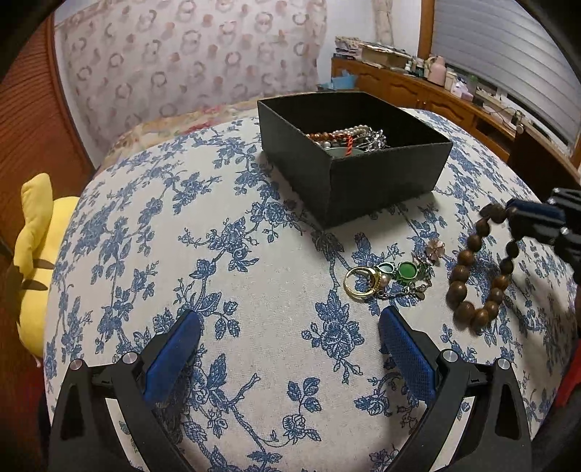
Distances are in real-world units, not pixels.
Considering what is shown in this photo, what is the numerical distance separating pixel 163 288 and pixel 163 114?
6.707 ft

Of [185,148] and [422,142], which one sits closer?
[422,142]

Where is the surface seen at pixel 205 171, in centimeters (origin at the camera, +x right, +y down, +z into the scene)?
(-8.3, -7.5, 20.0)

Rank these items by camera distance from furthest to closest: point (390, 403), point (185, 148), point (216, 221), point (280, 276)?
point (185, 148) > point (216, 221) > point (280, 276) > point (390, 403)

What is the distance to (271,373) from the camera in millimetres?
99

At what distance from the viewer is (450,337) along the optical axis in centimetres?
10.3

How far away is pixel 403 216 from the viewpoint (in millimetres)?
161

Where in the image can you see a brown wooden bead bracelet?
(482, 268)

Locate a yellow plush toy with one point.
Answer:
[36, 254]

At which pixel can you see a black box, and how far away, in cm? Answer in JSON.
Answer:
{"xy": [363, 181], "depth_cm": 12.6}

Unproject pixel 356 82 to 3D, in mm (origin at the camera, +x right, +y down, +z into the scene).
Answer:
(573, -1421, 1491)

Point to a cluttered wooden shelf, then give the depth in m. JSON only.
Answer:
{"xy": [446, 99], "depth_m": 0.871}

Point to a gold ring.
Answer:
[359,283]

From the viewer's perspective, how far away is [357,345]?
106 mm

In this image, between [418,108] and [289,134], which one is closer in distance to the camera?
[289,134]

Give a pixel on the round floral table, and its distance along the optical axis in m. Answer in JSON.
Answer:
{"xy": [182, 272], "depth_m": 0.134}

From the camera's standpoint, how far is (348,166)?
0.365ft

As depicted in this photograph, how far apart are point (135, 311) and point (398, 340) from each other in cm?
15.3

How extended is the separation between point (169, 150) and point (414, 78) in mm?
1678

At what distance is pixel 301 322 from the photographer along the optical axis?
115mm

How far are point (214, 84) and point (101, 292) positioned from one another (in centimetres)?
201.8

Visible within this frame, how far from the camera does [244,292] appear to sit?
0.126 meters

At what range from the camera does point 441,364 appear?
2.36 inches
